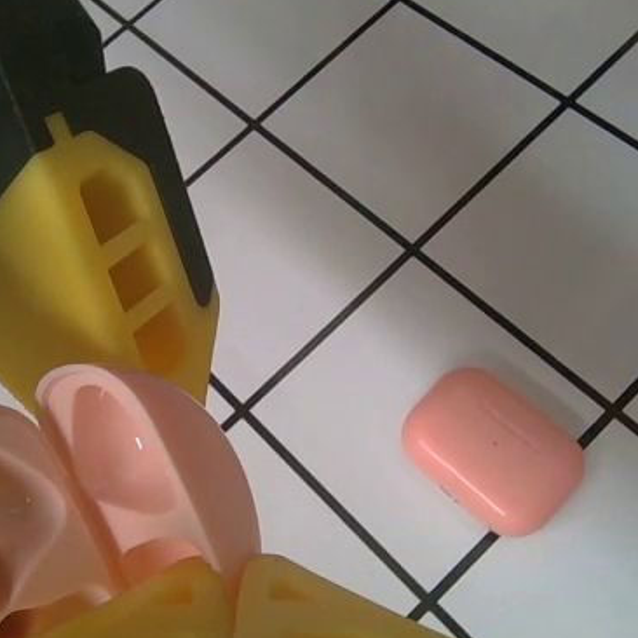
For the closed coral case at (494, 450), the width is fifty-nine millimetres.
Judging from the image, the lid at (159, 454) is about thirty-one millimetres long.
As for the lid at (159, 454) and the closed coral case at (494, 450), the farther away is the closed coral case.
